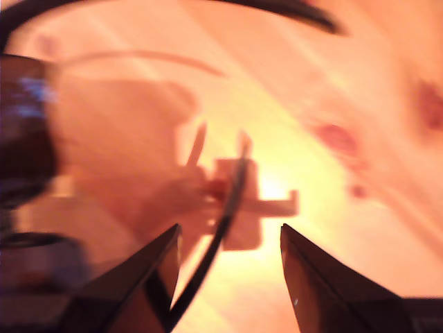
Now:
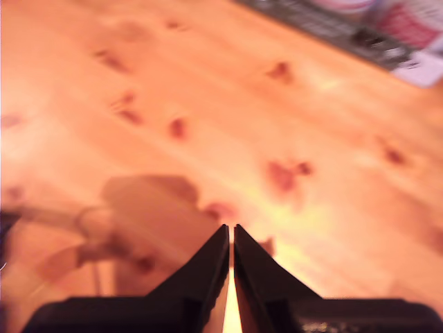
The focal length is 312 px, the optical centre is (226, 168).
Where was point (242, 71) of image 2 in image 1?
out of view
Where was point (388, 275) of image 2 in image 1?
out of view
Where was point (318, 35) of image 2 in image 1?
out of view
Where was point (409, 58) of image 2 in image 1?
out of view
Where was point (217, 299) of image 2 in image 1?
on the gripper
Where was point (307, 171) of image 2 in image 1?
out of view
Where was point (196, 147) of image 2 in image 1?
[320, 35]
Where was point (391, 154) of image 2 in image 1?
out of view
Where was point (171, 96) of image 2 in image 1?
out of view
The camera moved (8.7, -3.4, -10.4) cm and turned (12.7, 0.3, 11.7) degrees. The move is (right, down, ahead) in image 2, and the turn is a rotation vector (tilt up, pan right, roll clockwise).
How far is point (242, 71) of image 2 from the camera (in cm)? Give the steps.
Same point in image 1: out of view, so can't triangulate
Depth by eye ~ 38.7 cm
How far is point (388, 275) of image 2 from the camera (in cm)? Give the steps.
Same point in image 1: out of view, so can't triangulate
Depth by eye ~ 33.2 cm
